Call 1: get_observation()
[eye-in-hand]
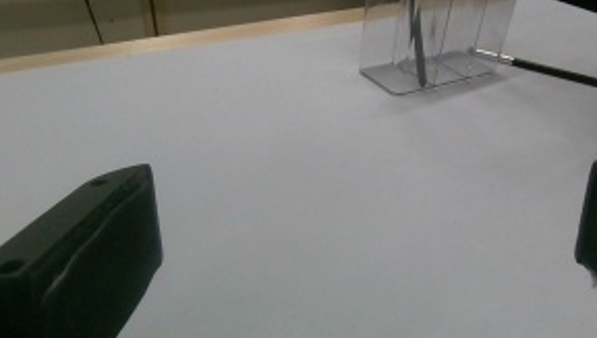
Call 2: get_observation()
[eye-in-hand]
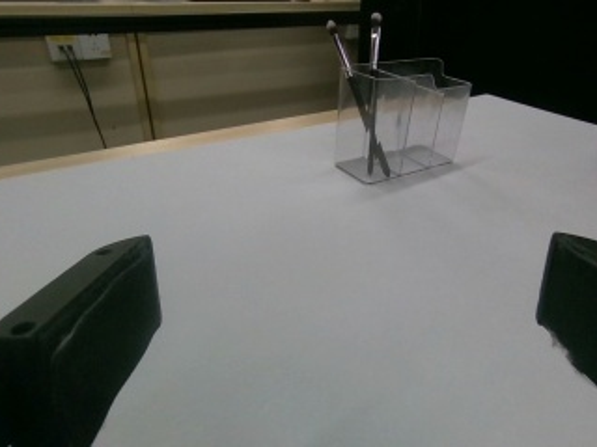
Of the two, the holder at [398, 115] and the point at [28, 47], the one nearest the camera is the holder at [398, 115].
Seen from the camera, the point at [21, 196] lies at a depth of thirty-six centimetres.
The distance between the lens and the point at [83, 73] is one hundred thirty centimetres.
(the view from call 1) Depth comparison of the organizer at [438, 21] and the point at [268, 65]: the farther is the point at [268, 65].
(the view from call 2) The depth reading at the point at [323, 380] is twenty-one centimetres.
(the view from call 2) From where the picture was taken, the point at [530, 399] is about twenty centimetres away.
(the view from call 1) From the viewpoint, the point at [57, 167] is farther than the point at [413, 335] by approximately nine centimetres.
